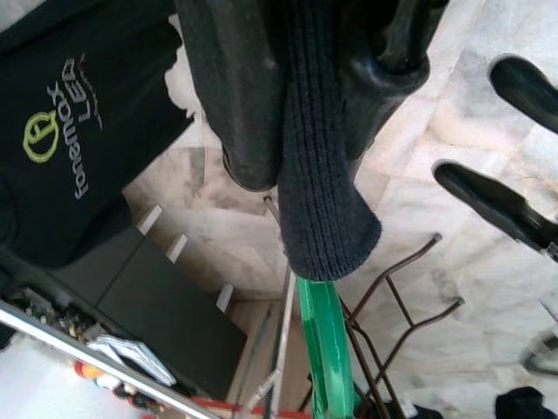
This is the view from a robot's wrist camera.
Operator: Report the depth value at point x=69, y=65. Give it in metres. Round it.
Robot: The depth of point x=69, y=65 is 0.54m.
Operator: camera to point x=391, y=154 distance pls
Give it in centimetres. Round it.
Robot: The distance from the camera to point x=391, y=154 is 105cm.
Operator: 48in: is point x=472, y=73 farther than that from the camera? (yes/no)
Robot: no
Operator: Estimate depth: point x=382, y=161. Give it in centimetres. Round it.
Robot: The range from the camera to point x=382, y=161 is 107cm.
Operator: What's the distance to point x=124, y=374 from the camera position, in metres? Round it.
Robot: In camera coordinates, point x=124, y=374 has a depth of 0.60m.
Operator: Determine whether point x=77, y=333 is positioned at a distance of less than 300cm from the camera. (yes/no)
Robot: yes
